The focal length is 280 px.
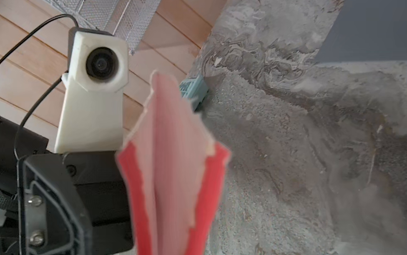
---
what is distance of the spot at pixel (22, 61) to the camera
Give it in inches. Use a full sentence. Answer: The range from the camera to the spot at pixel (22, 61) is 20.8 inches.
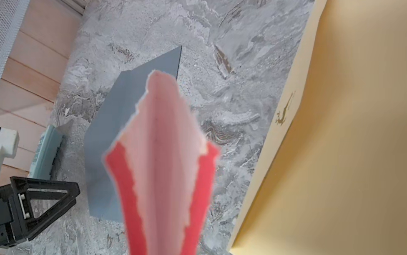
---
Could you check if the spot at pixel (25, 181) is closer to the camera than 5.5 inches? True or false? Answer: False
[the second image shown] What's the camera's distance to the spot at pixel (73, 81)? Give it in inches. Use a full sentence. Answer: The spot at pixel (73, 81) has a depth from the camera of 25.0 inches.
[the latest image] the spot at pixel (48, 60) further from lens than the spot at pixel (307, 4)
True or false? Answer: True
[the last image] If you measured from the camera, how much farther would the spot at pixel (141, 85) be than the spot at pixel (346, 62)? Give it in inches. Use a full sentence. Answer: The difference in camera distance, the spot at pixel (141, 85) minus the spot at pixel (346, 62), is 7.4 inches.
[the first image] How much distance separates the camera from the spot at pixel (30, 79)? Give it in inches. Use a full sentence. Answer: From the lens, the spot at pixel (30, 79) is about 21.2 inches away.
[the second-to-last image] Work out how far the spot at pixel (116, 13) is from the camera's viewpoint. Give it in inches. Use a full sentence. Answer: The spot at pixel (116, 13) appears at a camera distance of 21.6 inches.
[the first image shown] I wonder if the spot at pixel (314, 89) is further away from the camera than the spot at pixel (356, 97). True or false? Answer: True
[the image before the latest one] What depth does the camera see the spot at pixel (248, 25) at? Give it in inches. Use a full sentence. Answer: Along the camera's viewing axis, the spot at pixel (248, 25) is 20.2 inches out.
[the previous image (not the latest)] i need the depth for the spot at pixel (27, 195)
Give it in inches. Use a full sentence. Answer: From the lens, the spot at pixel (27, 195) is about 5.6 inches away.
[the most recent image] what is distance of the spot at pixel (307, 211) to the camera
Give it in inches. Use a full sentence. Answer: From where the picture was taken, the spot at pixel (307, 211) is about 8.3 inches away.
